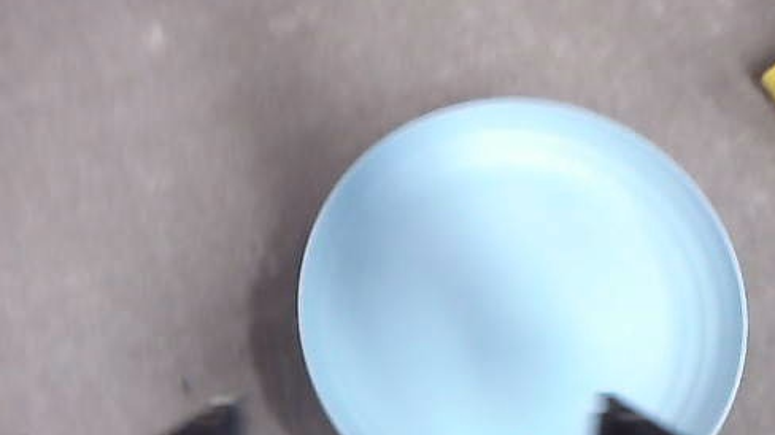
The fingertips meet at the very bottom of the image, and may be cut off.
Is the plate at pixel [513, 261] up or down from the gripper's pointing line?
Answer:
Down.
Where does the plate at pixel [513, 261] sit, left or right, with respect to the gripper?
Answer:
Right.
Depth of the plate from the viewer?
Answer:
Around 35.5 centimetres.
